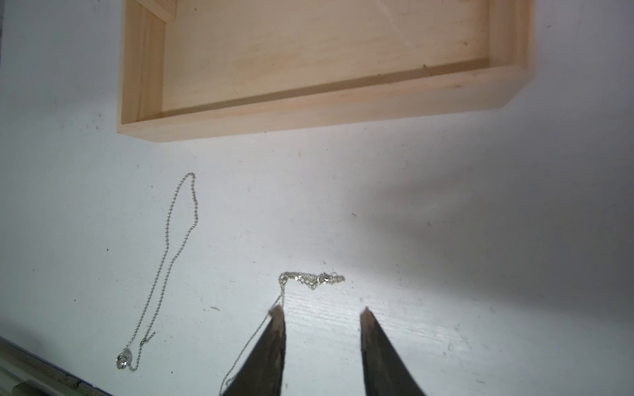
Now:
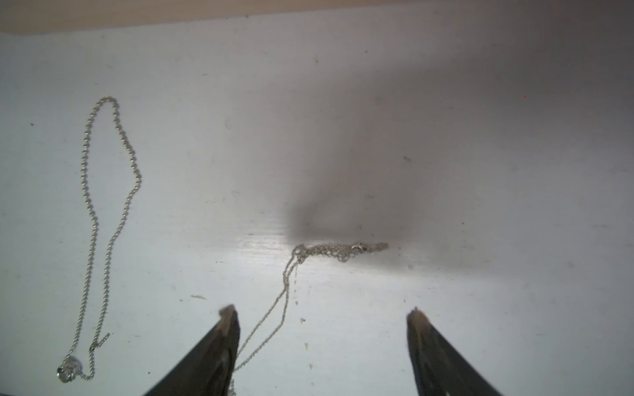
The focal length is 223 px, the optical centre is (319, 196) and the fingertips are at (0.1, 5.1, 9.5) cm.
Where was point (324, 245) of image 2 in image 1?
[300, 274]
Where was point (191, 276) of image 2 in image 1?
[213, 291]
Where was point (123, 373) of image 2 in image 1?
[155, 370]
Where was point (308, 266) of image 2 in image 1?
[288, 290]
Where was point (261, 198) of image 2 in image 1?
[262, 237]
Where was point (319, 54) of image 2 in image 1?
[301, 151]
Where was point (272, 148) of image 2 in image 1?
[272, 204]
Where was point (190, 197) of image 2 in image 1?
[222, 233]
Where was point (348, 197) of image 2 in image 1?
[317, 239]
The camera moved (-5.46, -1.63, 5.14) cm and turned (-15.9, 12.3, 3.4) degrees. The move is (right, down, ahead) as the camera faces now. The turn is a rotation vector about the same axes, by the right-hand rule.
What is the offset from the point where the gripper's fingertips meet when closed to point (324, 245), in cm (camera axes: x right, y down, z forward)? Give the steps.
In image 1: (300, 274)
Lens distortion: small
With the camera's turn undone = (300, 274) rotated by (15.9, -12.3, -3.4) degrees = (255, 213)
Parallax in x = 255 - 324 = -69 px
Pixels from centre = 255 - 319 = -64 px
Depth = (focal length * move right - pixels from centre * move ahead) / parallax = (223 * (-5.46) - (-64) * 5.14) / (-69) = (-1217.58 - (-328.96)) / (-69) = -888.62 / (-69) = 12.9 cm
Right of the camera ≈ 0.3 cm
Down from the camera ≈ 2.6 cm
Offset = (right, down, depth) - fingertips = (0.3, 2.6, 12.9) - (0.1, 5.1, 9.5) = (0.2, -2.5, 3.4) cm
If I closed now, would that point be between the fingertips? no
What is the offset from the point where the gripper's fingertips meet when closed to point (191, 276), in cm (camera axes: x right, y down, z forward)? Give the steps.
In image 1: (213, 291)
Lens distortion: small, but non-square pixels can throw off triangulation
Depth ≈ 14.5 cm
Right of the camera ≈ -8.3 cm
Down from the camera ≈ 4.9 cm
Offset = (right, down, depth) - fingertips = (-8.3, 4.9, 14.5) - (0.1, 5.1, 9.5) = (-8.4, -0.2, 5.0) cm
If I closed now, would that point be between the fingertips? no
